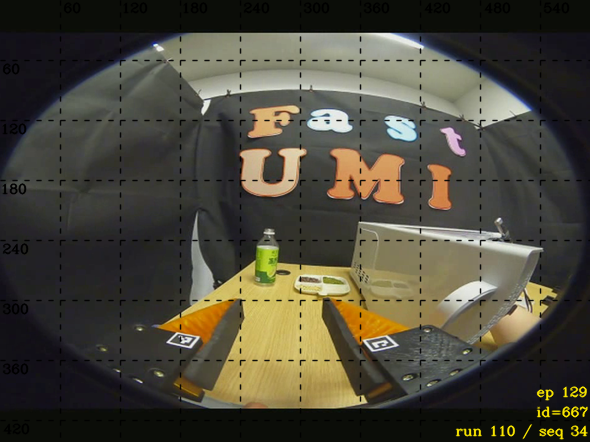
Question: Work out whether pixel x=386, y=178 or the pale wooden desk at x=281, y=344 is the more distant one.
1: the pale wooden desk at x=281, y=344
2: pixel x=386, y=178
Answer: 2

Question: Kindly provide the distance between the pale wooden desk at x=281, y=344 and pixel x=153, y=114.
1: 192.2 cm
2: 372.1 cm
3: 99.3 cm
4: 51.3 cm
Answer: 3

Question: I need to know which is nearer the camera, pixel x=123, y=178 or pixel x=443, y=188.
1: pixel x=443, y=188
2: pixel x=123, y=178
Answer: 2

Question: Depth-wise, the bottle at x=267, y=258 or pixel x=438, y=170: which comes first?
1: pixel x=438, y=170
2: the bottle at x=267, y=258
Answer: 2

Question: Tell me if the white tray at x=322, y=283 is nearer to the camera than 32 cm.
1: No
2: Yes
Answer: 1

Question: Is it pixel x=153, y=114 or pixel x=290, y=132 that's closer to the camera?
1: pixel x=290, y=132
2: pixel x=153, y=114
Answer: 2

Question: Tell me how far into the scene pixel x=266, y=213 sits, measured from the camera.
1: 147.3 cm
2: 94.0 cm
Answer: 2

